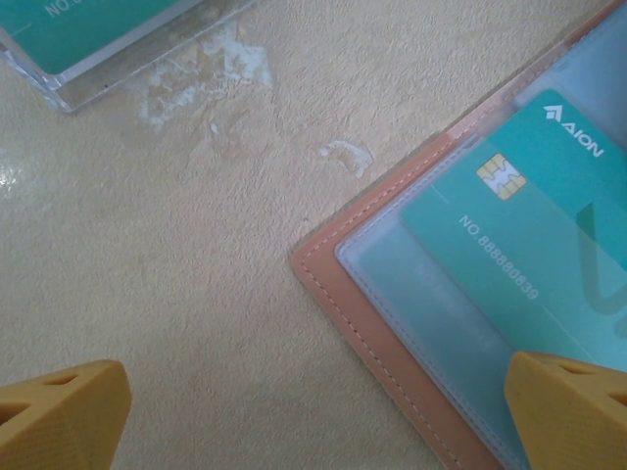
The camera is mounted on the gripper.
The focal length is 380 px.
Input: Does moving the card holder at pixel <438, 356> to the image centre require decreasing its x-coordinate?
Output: yes
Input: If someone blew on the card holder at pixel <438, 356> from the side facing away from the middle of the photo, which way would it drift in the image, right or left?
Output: left
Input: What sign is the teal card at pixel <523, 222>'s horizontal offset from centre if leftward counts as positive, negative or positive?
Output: negative
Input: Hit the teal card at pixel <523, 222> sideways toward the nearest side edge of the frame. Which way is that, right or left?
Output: right
